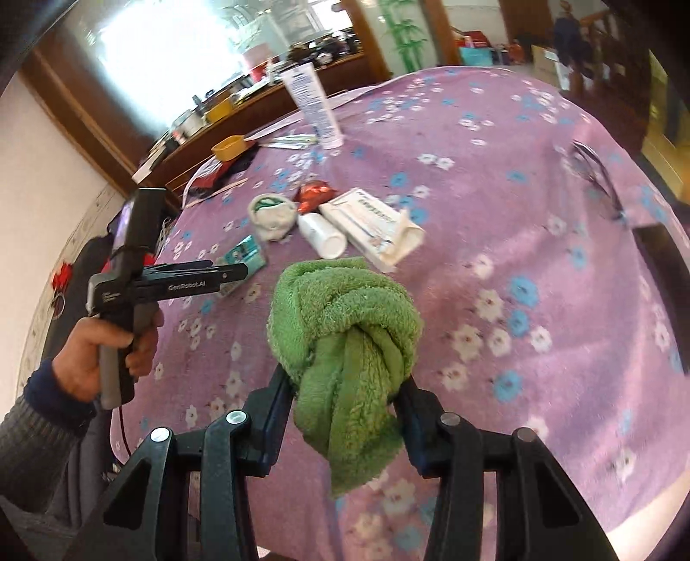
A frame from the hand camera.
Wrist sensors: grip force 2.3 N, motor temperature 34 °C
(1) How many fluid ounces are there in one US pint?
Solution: 16 fluid ounces
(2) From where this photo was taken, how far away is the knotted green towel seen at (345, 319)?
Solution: Around 10.0 centimeters.
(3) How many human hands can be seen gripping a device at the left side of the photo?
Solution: Just one
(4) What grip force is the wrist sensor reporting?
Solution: 2.3 N
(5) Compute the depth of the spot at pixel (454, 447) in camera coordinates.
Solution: It's about 6.1 centimeters away.
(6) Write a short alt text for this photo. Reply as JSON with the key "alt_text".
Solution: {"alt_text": "A black gripper in front of a knotted green towel over a purple flowered tablecloth, with a hand holding another gripper at the left."}
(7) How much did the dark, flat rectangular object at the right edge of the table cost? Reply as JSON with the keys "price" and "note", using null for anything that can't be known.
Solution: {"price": null, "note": "The photo doesn't show what it cost, so I can't tell."}
